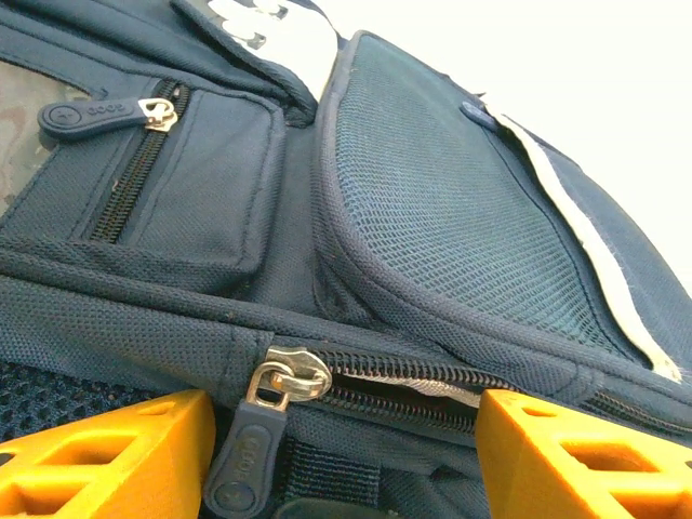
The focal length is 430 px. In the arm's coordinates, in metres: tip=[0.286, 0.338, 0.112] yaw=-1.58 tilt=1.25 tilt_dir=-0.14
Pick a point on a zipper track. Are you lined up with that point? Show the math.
Zipper track: pixel (125, 191)
Spot straight below the gripper: (346, 410)
Error right in the picture ~ -0.067 m
Error up in the picture ~ 0.062 m
Picture right, in the arm's axes = (cos(yaw), sin(yaw)) = (cos(-1.58), sin(-1.58)) = (-0.009, -1.000)
Picture up, in the arm's axes = (-sin(yaw), cos(yaw)) = (1.000, -0.009)
Move = error right * picture right + error up * picture up = -0.067 * (-0.009, -1.000) + 0.062 * (1.000, -0.009) = (0.063, 0.066) m
Target = tip + move = (0.286, 0.338) + (0.063, 0.066) = (0.349, 0.404) m
Distance to move = sqrt(0.063**2 + 0.066**2) = 0.091 m
Lined up (within 0.02 m)? 0.091 >= 0.02, so no
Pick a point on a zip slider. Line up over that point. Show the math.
Zip slider: pixel (72, 119)
Spot straight below the gripper: (346, 410)
Error right in the picture ~ -0.089 m
Error up in the picture ~ 0.080 m
Picture right, in the arm's axes = (cos(yaw), sin(yaw)) = (cos(-1.58), sin(-1.58)) = (-0.009, -1.000)
Picture up, in the arm's axes = (-sin(yaw), cos(yaw)) = (1.000, -0.009)
Move = error right * picture right + error up * picture up = -0.089 * (-0.009, -1.000) + 0.080 * (1.000, -0.009) = (0.081, 0.088) m
Target = tip + move = (0.286, 0.338) + (0.081, 0.088) = (0.367, 0.426) m
Distance to move = sqrt(0.081**2 + 0.088**2) = 0.120 m
Lined up to begin with (within 0.02 m)? 0.120 >= 0.02, so no
